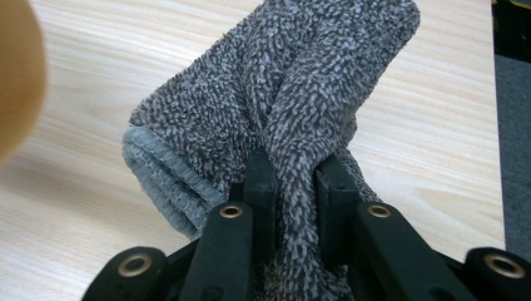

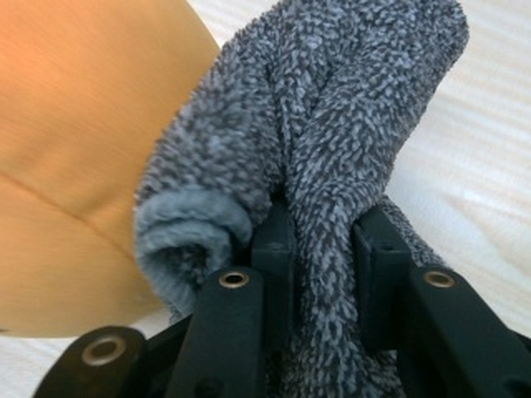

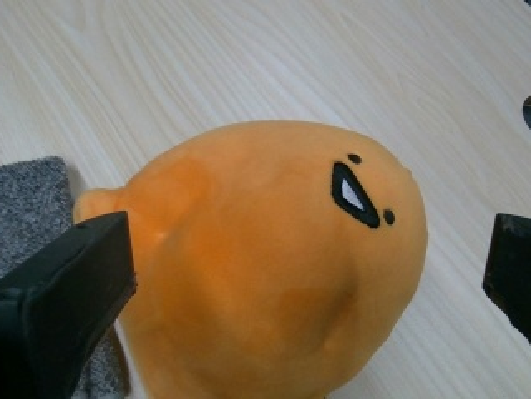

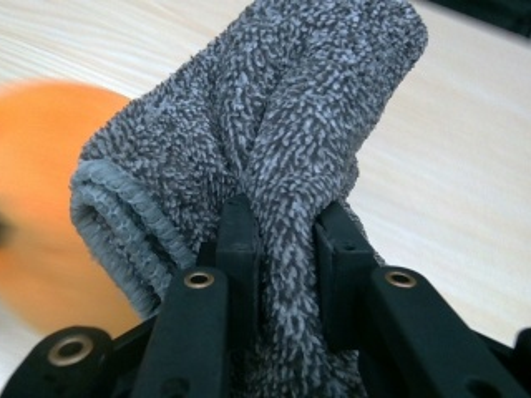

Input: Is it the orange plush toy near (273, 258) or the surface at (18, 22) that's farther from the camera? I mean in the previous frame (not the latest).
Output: the surface at (18, 22)
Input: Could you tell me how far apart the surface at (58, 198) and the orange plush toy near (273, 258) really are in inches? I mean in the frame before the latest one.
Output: ~6.1 inches
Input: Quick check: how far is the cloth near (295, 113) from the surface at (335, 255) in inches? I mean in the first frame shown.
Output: ~1.7 inches
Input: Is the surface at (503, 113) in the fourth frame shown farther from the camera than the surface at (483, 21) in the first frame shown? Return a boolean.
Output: true
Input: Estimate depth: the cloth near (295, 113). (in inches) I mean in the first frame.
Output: ~3.5 inches
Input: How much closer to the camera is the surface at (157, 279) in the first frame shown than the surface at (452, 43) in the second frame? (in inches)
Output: 1.6 inches
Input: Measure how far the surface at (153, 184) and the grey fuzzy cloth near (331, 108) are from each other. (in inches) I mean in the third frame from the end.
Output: ~1.8 inches
